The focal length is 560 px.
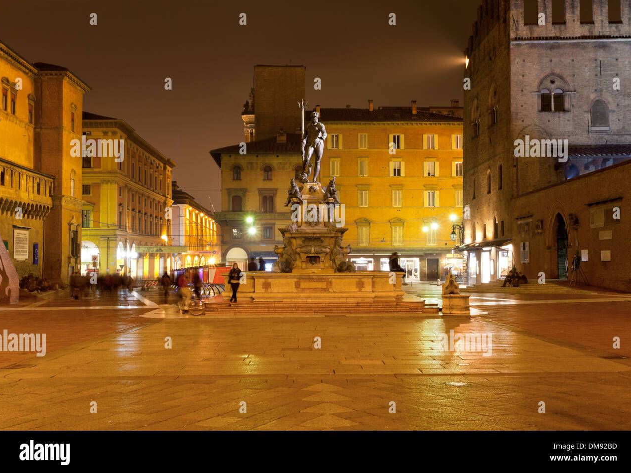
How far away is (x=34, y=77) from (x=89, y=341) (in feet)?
127

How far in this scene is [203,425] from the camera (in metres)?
5.30

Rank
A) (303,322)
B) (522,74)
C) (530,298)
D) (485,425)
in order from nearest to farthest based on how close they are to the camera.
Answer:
1. (485,425)
2. (303,322)
3. (530,298)
4. (522,74)

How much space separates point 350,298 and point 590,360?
1059cm

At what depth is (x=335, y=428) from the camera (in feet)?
16.9

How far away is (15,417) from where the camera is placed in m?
5.69

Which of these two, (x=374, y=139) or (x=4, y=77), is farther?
(x=374, y=139)

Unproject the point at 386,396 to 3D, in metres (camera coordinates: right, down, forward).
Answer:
(0.83, 1.88, 6.51)

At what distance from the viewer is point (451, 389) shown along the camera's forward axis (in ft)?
22.5

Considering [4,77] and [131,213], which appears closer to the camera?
[4,77]

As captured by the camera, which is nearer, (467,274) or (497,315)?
(497,315)

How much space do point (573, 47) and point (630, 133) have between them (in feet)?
22.0

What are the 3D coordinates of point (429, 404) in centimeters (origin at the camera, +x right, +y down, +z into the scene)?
(126, 185, 613)

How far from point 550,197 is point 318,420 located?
29455 mm

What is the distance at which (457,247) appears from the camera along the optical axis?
4663cm

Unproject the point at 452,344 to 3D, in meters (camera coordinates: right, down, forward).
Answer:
(2.65, 2.09, 10.74)

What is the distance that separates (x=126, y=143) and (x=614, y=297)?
5128 centimetres

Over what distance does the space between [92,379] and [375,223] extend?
48.7 meters

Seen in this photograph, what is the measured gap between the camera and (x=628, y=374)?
7.82 meters

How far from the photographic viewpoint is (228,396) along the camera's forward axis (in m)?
6.56

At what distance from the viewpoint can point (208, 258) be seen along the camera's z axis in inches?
3150

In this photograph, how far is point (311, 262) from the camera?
2183cm

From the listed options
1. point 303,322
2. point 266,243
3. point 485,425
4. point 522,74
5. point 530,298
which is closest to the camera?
point 485,425
